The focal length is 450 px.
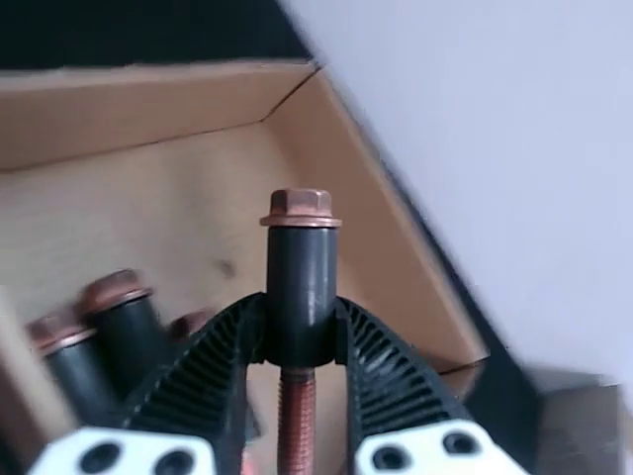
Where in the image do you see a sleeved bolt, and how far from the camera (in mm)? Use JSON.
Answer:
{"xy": [299, 268], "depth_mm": 120}

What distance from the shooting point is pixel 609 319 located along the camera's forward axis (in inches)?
11.52

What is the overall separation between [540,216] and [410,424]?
254 mm

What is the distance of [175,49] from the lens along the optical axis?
25.3 centimetres

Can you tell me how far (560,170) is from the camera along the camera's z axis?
284 millimetres

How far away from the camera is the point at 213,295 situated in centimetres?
19.7

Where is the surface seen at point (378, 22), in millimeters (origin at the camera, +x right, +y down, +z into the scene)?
(47, -147, 318)

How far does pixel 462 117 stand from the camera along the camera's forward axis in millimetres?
309

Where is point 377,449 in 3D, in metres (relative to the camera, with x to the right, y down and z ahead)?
(0.011, 0.038, 0.078)

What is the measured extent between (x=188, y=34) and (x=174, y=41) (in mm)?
16

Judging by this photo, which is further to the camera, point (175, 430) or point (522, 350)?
point (522, 350)

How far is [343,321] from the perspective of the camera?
0.394 feet

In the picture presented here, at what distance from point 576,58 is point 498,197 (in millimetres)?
94

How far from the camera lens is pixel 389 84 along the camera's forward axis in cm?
33.1

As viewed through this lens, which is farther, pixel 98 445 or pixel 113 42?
pixel 113 42

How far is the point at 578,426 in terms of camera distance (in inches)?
11.57

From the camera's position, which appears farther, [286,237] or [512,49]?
[512,49]

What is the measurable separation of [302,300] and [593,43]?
0.799 ft

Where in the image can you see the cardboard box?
[149,110]
